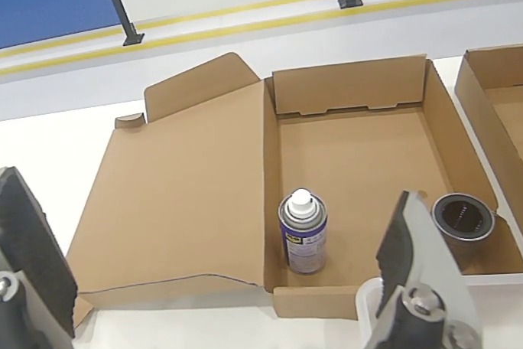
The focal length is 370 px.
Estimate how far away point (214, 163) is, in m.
0.458
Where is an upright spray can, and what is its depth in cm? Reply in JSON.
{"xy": [303, 230], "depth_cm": 32.5}
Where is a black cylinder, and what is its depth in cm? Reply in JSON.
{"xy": [461, 221], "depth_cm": 33.1}
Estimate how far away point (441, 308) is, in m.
0.080
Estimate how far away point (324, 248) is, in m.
0.368
